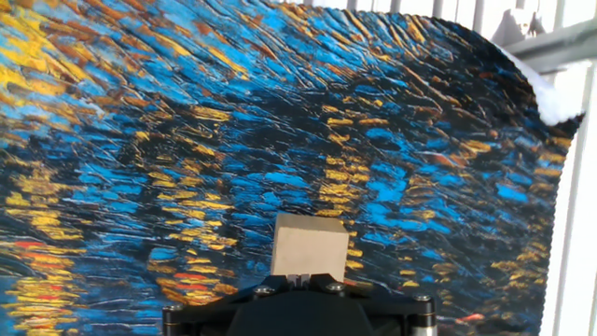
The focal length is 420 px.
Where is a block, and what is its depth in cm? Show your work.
Pixel: (310, 237)
Edge pixels: (274, 243), (346, 250)
Size in the image = √((346 - 274)² + (250 - 243)²) = 72 px
Real size ≈ 5.9 cm
Depth = focal length × real size / size in the image = 420 × 5.9 / 72 = 34.4 cm
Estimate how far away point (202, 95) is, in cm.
37.8
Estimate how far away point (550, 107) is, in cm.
34.0
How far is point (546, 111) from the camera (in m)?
0.341
